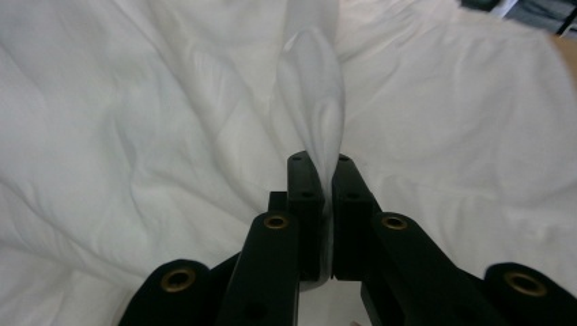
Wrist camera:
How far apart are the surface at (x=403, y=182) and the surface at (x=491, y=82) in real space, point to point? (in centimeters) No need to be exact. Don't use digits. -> Seventeen centimetres
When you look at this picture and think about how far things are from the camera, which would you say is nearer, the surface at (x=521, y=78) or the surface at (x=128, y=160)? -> The surface at (x=128, y=160)
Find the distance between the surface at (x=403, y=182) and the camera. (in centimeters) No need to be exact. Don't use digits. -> Twenty-four centimetres
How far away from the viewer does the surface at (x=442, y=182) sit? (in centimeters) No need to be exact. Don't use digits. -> Twenty-four centimetres
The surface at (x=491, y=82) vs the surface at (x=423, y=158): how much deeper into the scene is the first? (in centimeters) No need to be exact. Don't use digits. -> Six centimetres
